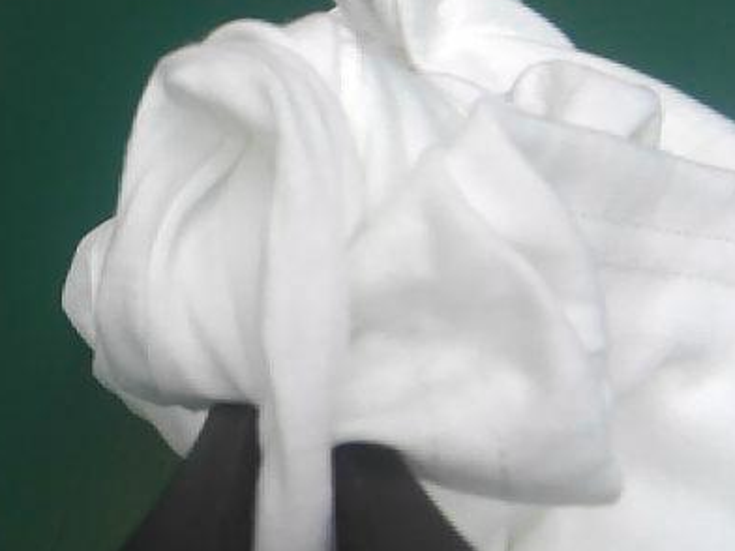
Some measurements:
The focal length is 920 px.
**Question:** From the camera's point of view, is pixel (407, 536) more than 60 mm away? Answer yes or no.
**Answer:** Yes

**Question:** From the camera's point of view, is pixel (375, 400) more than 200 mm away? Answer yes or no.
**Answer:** No

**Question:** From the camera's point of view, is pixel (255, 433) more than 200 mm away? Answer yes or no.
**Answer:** No

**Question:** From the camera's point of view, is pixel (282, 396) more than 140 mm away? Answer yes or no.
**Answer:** No

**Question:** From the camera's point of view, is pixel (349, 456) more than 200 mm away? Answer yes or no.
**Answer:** No

